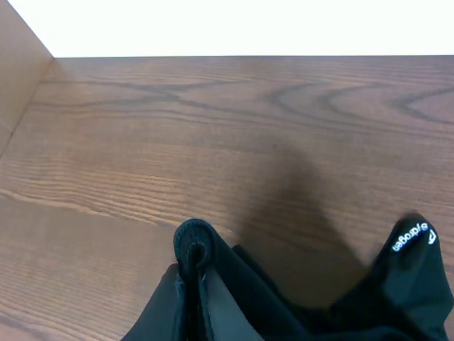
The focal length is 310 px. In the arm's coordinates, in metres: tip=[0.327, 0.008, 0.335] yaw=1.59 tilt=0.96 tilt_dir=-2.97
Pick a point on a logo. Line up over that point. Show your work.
Logo: pixel (422, 226)
Going straight down, the gripper lands at: (245, 319)
Offset right in the image ~ 0.224 m
Offset up in the image ~ 0.103 m
Image right, in the arm's axes = (cos(yaw), sin(yaw)) = (cos(1.59), sin(1.59)) = (-0.019, 1.000)
Image up, in the arm's axes = (-sin(yaw), cos(yaw)) = (-1.000, -0.019)
Move = offset right * image right + offset up * image up = 0.224 * (-0.019, 1.000) + 0.103 * (-1.000, -0.019) = (-0.107, 0.222) m
Goal = tip + move = (0.327, 0.008) + (-0.107, 0.222) = (0.220, 0.230) m
Distance to move = sqrt((-0.107)**2 + 0.222**2) = 0.246 m
Already lined up (within 0.02 m)? 0.246 >= 0.02, so no
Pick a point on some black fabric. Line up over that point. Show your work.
Black fabric: pixel (396, 307)
Going straight down, the gripper lands at: (245, 319)
Offset right in the image ~ 0.175 m
Offset up in the image ~ 0.013 m
Image right, in the arm's axes = (cos(yaw), sin(yaw)) = (cos(1.59), sin(1.59)) = (-0.019, 1.000)
Image up, in the arm's axes = (-sin(yaw), cos(yaw)) = (-1.000, -0.019)
Move = offset right * image right + offset up * image up = 0.175 * (-0.019, 1.000) + 0.013 * (-1.000, -0.019) = (-0.016, 0.175) m
Goal = tip + move = (0.327, 0.008) + (-0.016, 0.175) = (0.311, 0.183) m
Distance to move = sqrt((-0.016)**2 + 0.175**2) = 0.176 m
Already lined up (within 0.02 m)? 0.176 >= 0.02, so no
